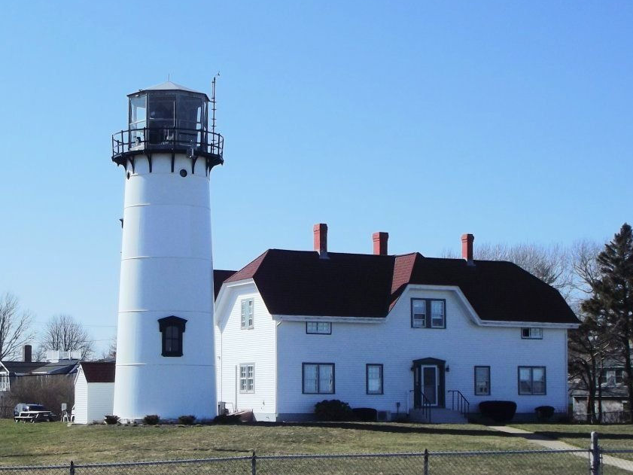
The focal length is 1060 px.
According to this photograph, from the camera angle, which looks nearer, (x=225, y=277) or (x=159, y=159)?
(x=159, y=159)

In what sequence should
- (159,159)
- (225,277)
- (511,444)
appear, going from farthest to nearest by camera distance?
(225,277) > (159,159) > (511,444)

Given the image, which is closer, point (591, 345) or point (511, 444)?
point (511, 444)

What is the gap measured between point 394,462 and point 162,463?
9.22m

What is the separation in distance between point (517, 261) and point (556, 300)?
30439 millimetres

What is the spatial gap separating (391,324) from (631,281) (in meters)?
24.4

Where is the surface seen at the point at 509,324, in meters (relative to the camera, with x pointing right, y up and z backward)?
(8.25, -3.70, -45.70)

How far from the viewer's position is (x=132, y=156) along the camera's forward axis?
132ft

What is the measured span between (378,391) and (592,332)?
23204mm

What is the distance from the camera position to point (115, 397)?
3973 cm

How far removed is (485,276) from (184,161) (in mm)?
15541

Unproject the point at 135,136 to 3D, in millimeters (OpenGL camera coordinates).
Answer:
(-6903, 3839, -40262)

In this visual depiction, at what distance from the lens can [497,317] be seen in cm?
4537

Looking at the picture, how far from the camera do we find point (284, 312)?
4105 cm

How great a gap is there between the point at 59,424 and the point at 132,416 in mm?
8358

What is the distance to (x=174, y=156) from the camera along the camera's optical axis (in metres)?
39.5

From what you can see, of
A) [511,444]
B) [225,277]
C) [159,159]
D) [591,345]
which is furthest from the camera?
[591,345]

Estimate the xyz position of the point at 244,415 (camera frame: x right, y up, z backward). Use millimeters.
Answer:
(-2853, -7085, -42355)

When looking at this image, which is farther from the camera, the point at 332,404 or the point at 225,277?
the point at 225,277

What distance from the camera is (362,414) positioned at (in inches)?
1640

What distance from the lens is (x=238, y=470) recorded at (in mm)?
22846

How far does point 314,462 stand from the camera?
2388 centimetres

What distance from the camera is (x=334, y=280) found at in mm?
43831
